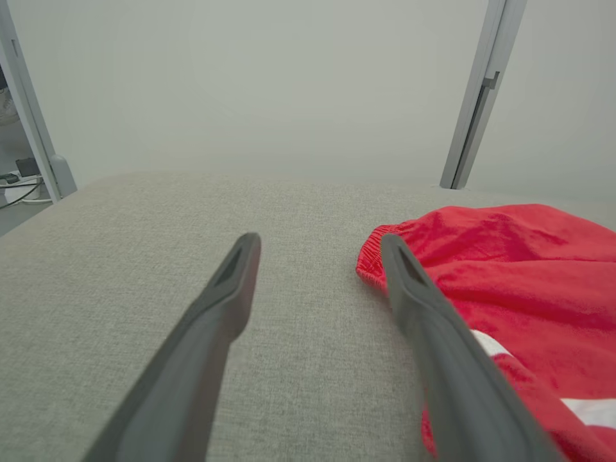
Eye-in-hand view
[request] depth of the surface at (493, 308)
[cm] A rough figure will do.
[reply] Approximately 21 centimeters
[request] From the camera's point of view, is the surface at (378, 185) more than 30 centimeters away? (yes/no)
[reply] Yes
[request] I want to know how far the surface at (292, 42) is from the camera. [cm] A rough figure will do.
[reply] Approximately 63 centimeters
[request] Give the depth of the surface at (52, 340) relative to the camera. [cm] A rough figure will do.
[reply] Approximately 22 centimeters
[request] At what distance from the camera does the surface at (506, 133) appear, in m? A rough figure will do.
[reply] Approximately 0.67 meters
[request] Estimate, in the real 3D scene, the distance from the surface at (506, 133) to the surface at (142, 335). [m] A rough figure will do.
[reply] Approximately 0.78 meters
